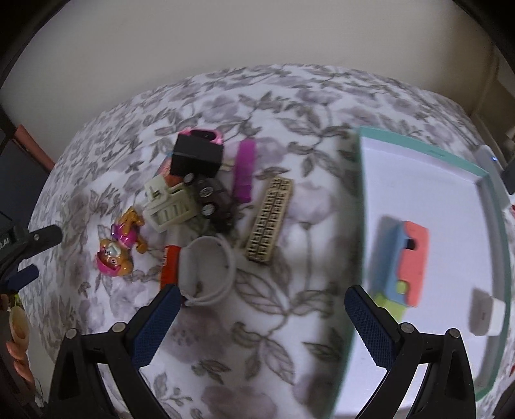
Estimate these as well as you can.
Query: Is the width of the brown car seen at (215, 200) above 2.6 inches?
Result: No
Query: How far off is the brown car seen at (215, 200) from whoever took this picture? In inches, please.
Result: Estimated at 6.3 inches.
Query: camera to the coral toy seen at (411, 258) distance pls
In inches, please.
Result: I'd say 4.8 inches.
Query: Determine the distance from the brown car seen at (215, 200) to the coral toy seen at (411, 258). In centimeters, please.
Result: Just about 16.8 centimeters.
